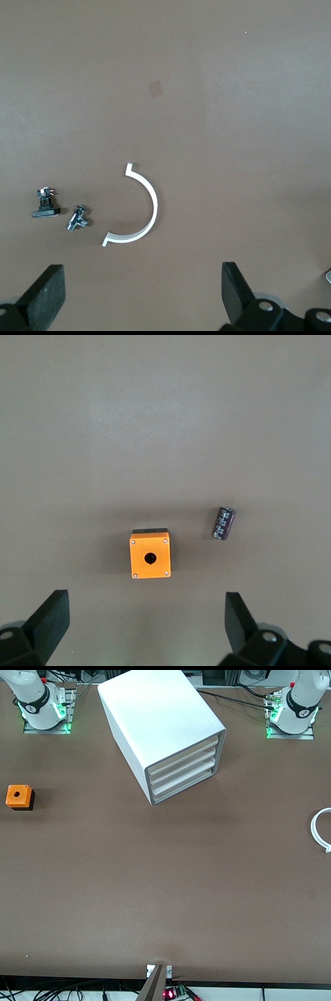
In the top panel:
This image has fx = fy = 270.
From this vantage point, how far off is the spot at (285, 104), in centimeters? About 56.5 cm.
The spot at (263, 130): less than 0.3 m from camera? No.
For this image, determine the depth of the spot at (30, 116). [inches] About 22.7 in.
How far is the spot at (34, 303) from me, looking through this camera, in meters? About 0.115 m.
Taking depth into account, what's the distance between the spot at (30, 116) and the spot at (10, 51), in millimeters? About 140 mm.
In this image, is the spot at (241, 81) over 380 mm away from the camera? Yes.
